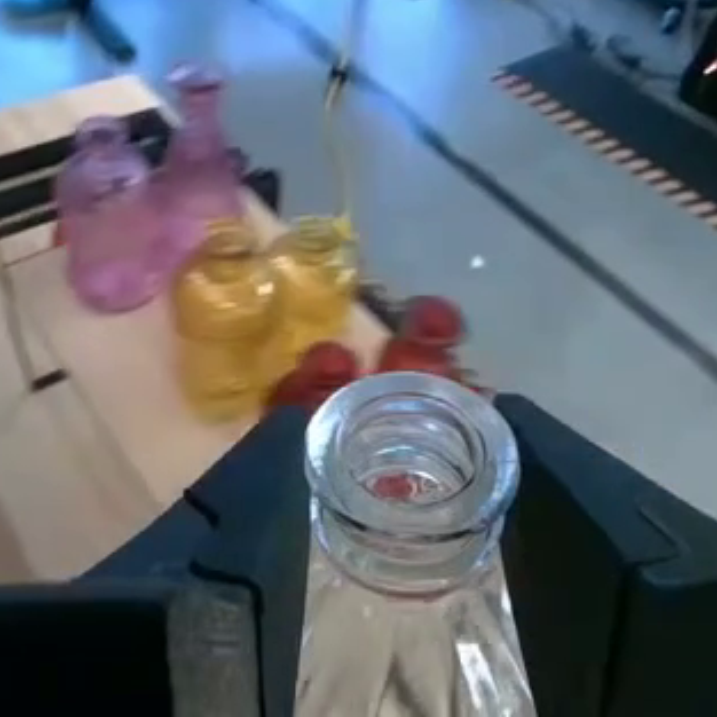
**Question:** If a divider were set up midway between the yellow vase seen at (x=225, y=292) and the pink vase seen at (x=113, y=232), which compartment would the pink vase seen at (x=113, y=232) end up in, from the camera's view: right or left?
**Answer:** left

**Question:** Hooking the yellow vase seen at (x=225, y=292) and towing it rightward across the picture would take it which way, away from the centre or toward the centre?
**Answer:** toward the centre

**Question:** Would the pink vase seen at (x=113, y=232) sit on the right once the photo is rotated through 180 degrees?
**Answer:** yes

